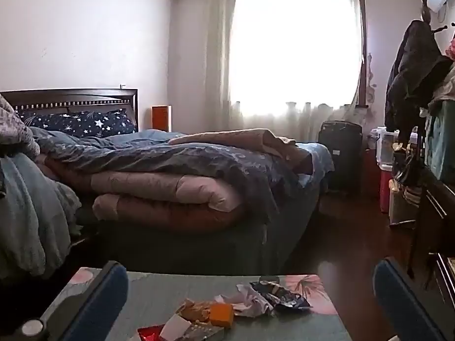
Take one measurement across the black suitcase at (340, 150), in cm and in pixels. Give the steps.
Real size: about 70.3 cm
Opposite edges: (340, 120), (340, 190)
Size in the image = 190 - 120 = 70 px
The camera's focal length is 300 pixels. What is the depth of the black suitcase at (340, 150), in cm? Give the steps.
Depth = focal length * real size / size in the image = 300 * 70.3 / 70 = 301.3 cm
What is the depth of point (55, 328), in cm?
6.3
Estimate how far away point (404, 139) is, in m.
1.807
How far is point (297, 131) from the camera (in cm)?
334.3
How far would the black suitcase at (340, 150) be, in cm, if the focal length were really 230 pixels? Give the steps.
Depth = focal length * real size / size in the image = 230 * 70.3 / 70 = 231.0 cm
